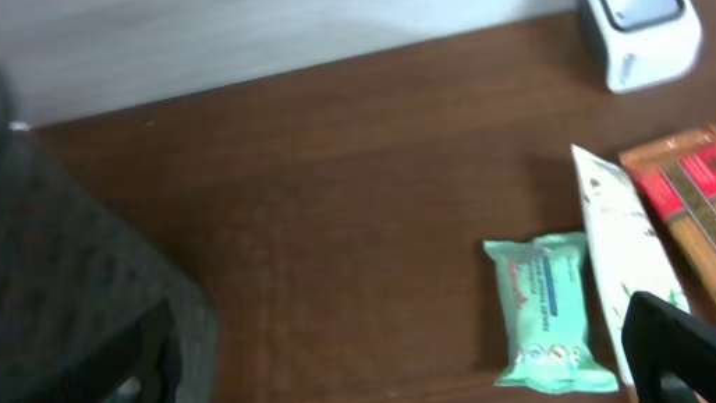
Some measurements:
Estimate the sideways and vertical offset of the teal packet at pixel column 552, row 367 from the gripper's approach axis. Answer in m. It's 0.107 metres to the right and 0.205 metres down.
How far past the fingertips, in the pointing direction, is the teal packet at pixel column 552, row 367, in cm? About 15.5 centimetres along the axis.
